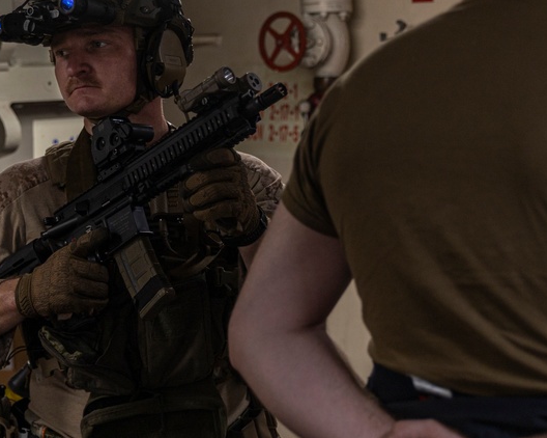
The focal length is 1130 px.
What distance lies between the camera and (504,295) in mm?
1299

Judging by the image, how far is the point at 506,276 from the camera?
130 centimetres

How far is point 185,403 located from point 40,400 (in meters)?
0.37

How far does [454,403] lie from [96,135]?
1.37 m

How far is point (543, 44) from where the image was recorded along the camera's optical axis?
4.24 feet

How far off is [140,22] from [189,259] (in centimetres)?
54

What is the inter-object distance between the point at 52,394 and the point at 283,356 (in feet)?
3.83

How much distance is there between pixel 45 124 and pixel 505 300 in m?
3.67

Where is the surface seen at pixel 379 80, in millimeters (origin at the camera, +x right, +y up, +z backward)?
(133, 173, -1409)

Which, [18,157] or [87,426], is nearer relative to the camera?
[87,426]

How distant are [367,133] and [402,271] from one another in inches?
6.9

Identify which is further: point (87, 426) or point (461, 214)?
point (87, 426)

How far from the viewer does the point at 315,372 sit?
1504 mm

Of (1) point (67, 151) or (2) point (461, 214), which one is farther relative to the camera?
(1) point (67, 151)

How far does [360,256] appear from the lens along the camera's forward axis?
1438 mm

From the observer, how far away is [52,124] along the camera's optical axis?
478 cm

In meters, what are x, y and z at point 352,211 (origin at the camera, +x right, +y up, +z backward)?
(0.10, 0.01, -1.42)

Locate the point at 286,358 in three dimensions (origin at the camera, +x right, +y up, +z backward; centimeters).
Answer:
(2, -19, -152)

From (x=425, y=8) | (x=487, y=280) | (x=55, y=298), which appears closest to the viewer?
(x=487, y=280)

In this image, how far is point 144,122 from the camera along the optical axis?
266 centimetres

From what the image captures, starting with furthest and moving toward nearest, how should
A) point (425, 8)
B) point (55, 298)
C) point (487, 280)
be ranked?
point (425, 8) → point (55, 298) → point (487, 280)

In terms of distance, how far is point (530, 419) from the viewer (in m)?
1.31

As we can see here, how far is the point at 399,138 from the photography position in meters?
1.36
